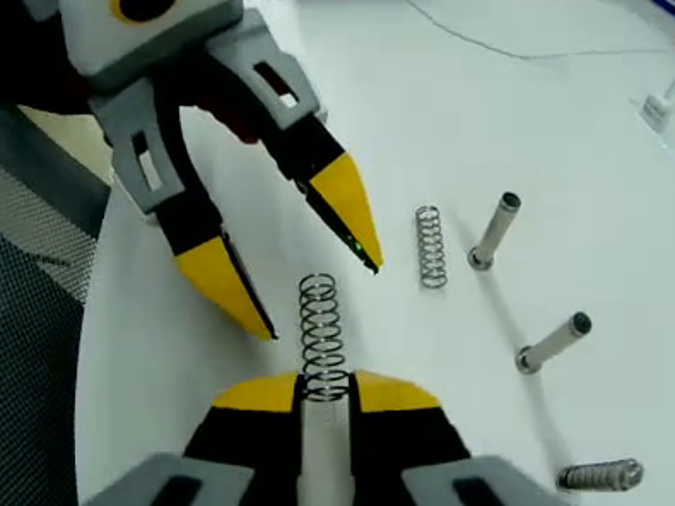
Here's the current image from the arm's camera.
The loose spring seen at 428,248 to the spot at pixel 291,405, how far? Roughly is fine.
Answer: About 16cm
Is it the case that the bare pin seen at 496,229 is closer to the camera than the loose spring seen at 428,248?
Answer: Yes
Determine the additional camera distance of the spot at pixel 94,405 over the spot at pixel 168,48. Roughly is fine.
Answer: About 5cm
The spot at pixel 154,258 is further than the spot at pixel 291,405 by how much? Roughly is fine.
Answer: About 14cm
